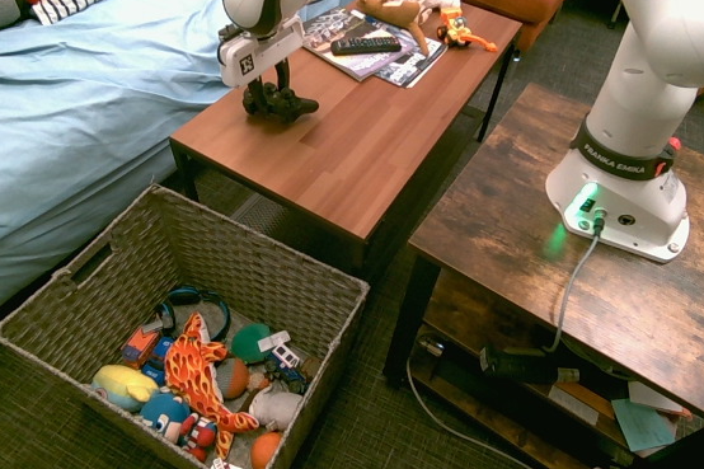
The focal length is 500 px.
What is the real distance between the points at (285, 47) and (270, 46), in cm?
4.0
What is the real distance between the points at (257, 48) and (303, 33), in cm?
12.0
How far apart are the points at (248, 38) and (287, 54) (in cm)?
10.6
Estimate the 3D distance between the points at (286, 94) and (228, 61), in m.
0.182
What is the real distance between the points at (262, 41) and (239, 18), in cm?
15.9
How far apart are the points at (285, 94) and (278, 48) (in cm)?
11.0
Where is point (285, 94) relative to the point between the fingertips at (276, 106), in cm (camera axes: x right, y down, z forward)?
1.8, -2.4, 0.2
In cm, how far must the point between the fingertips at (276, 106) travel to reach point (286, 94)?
3.2
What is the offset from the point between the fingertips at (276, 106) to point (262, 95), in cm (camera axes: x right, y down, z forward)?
-1.6, -1.1, -6.2
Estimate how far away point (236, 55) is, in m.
0.869
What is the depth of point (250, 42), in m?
0.886
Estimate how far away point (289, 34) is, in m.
0.964
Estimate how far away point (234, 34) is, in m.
0.867
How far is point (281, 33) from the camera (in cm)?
94.6
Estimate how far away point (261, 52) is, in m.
0.917
